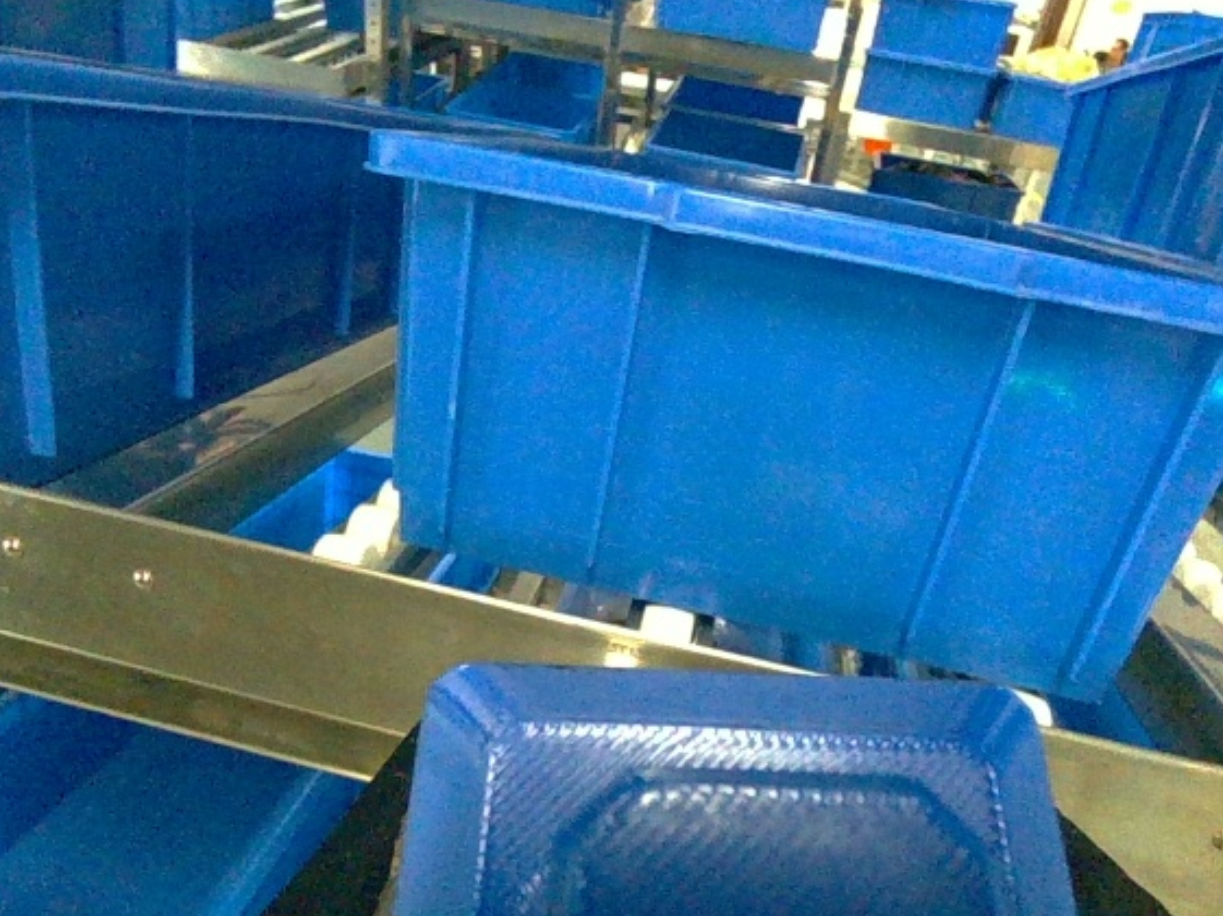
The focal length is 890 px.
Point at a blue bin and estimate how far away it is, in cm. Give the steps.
Position in the image: (820, 413)
Opposite edges: (402, 317), (1208, 496)
Span in pixels = sqrt((1208 - 402)**2 + (496 - 317)**2) = 826 px
True span ~ 31.5 cm
Distance from the camera = focal length * true span / span in pixels = 890 * 31.5 / 826 = 33.9 cm
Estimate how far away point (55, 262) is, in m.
0.358
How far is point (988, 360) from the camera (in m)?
0.319
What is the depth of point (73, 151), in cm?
35.1
